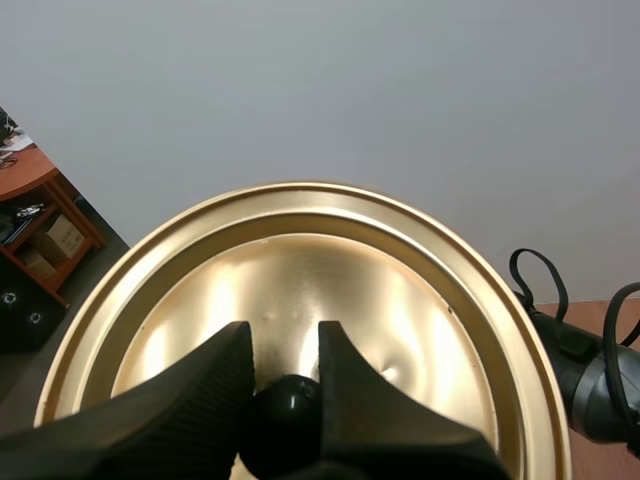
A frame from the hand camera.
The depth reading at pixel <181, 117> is 42.6 cm.
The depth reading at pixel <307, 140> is 43.3 cm.
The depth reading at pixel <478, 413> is 12.7 cm.
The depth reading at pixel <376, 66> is 37.0 cm.
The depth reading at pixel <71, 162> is 47.9 cm.
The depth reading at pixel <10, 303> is 151.9 cm.
